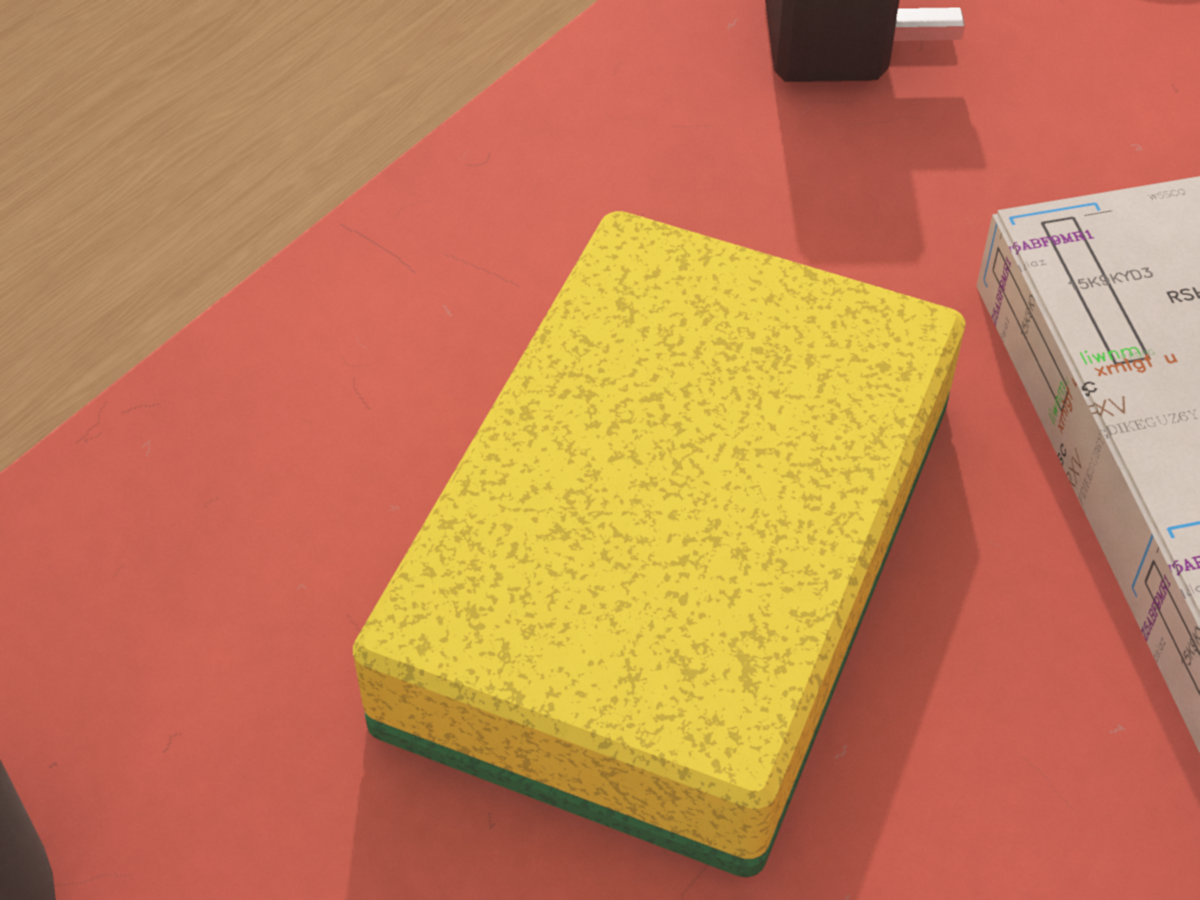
Please report the distance between the lens and the sponge located at (664,540). No need to be exact.
Roughly 33 cm.
Is the point at (1182,747) less than 17 cm out from the lens? Write 1 for yes and 0 for no.
0
What is the distance between the camera and the point at (1032,685)? No need to be exact.
Its depth is about 35 cm.
The sponge located at (664,540) and the point at (1032,685): distance? No need to be exact.
Approximately 7 cm.
What's the depth to the point at (878,715)? No need to be exact.
34 cm.
Estimate the distance from the camera to the point at (1160,173). No need to be exact.
43 cm or so.
